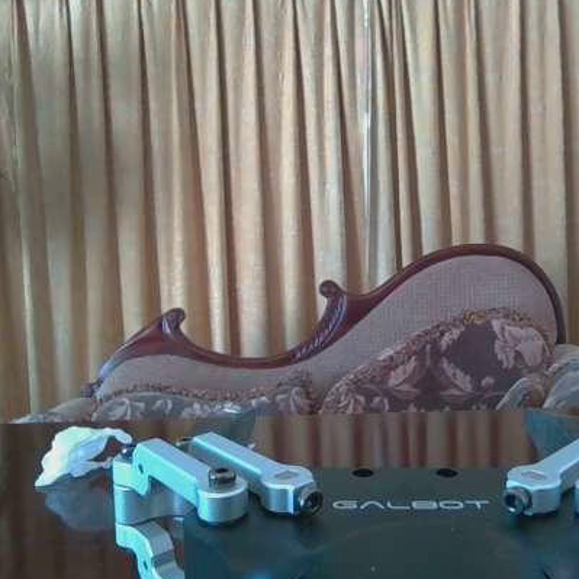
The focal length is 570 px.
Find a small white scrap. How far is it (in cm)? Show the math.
Position in the image: (74, 444)
Edges: (73, 427), (86, 472)
Span in pixels = sqrt((86 - 73)**2 + (472 - 427)**2) = 47 px
Real span ~ 5.0 cm
Depth = focal length * real span / span in pixels = 570 * 5.0 / 47 = 60.6 cm
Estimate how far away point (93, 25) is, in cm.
251.8
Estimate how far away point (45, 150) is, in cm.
254.5
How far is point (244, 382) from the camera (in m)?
1.947
